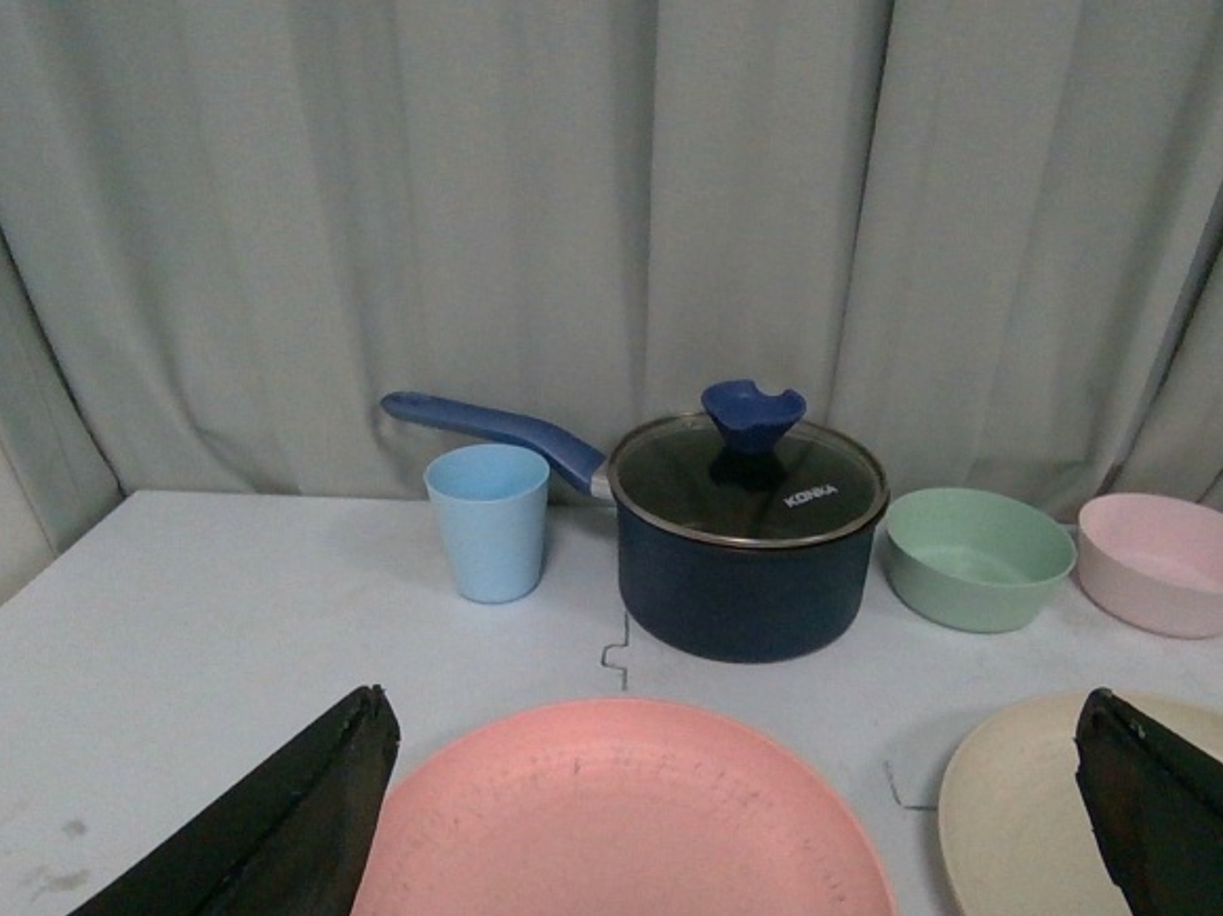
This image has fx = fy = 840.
<question>Suppose a robot must pull the beige plate @ (1005,895), not push it, so it ends up further off-centre in the image. Which side of the beige plate @ (1005,895) should the gripper hold, left or right?</question>
<answer>right</answer>
<question>Sweeping your eyes across from the right edge, would the beige plate @ (1005,895) be seen before or after the midpoint?</question>
<answer>before</answer>
